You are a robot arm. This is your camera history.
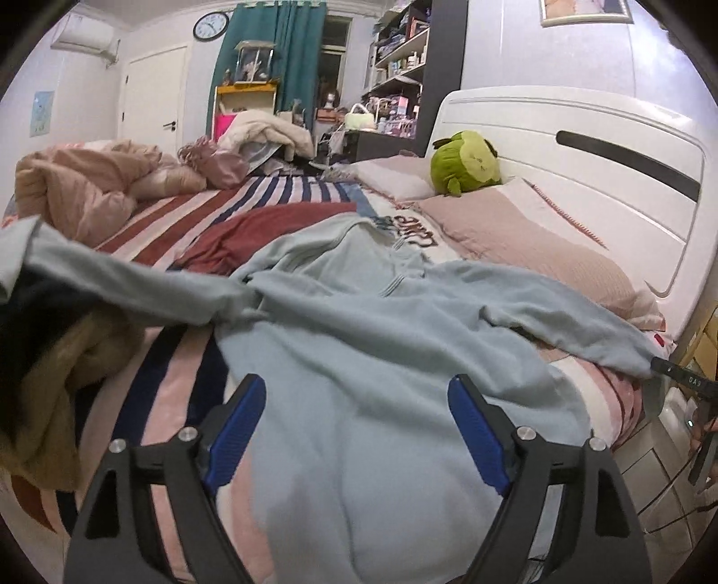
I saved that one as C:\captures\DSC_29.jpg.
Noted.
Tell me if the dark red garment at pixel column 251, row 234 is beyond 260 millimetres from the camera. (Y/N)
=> Y.
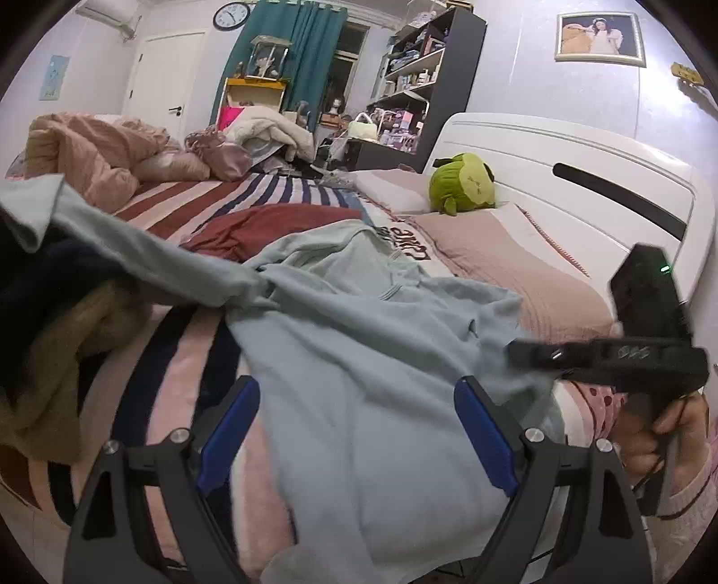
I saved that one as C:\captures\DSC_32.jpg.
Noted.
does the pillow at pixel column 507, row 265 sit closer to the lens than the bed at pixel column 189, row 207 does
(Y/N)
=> Y.
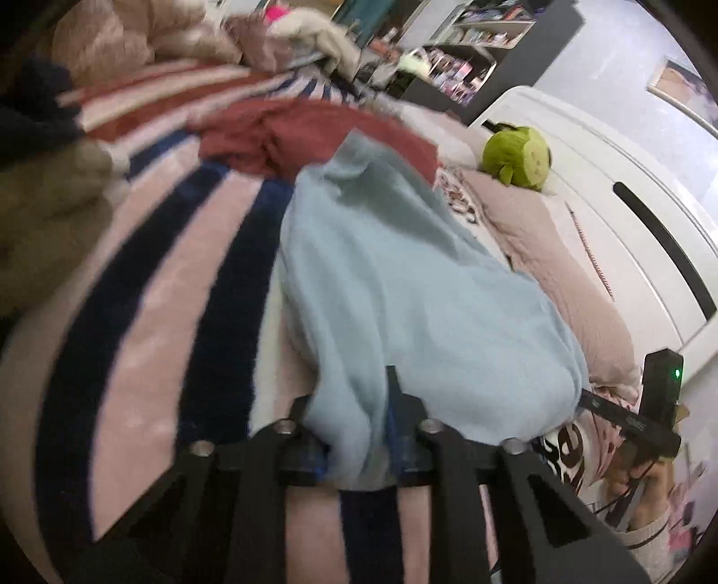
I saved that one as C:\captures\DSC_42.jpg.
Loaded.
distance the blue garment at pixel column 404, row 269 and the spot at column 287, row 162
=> Approximately 166 millimetres.
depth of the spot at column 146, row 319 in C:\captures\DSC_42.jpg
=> Approximately 105 millimetres.
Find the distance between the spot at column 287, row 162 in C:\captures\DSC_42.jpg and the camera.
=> Approximately 241 millimetres.
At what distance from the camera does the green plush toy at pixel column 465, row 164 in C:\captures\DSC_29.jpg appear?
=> Approximately 720 millimetres.
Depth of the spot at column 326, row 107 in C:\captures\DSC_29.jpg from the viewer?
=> Approximately 2414 millimetres.
